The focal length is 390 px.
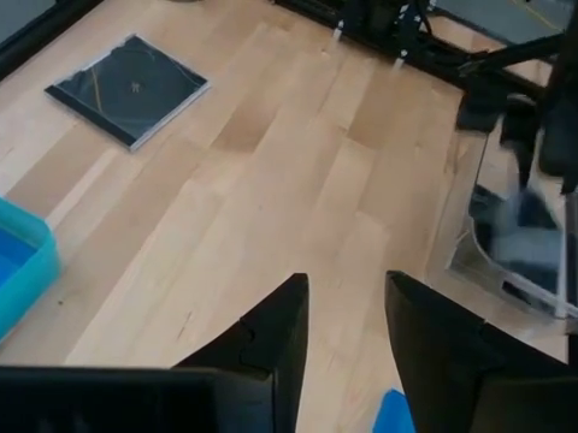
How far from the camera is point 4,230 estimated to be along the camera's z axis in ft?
1.124

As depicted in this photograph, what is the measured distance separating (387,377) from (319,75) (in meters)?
0.417

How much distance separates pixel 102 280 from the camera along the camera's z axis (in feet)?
1.191

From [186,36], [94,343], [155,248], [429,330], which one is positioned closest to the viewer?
[429,330]

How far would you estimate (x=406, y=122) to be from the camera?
562 millimetres

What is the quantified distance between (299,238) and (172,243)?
0.133 meters

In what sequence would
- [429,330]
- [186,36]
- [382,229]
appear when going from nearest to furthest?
1. [429,330]
2. [382,229]
3. [186,36]

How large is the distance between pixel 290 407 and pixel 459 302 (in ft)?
1.308

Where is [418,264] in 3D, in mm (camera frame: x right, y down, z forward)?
(150, 55, 447)

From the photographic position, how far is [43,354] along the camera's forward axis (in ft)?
1.060

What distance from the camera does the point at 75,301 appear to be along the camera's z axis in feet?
1.144

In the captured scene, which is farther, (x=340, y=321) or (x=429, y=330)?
(x=340, y=321)

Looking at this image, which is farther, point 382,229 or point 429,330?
point 382,229

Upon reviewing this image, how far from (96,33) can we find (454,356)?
0.593 metres

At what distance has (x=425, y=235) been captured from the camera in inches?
18.54

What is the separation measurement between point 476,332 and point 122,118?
466 millimetres

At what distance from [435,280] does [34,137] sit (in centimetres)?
46.7

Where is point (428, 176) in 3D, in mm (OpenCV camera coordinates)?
(187, -54, 519)

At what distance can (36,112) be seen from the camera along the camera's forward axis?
1.433ft

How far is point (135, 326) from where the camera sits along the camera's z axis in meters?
0.349

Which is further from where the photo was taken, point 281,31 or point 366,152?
point 281,31

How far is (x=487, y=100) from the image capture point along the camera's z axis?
0.358 m

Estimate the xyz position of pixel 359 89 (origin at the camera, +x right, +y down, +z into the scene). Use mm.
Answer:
(104, -187, 574)
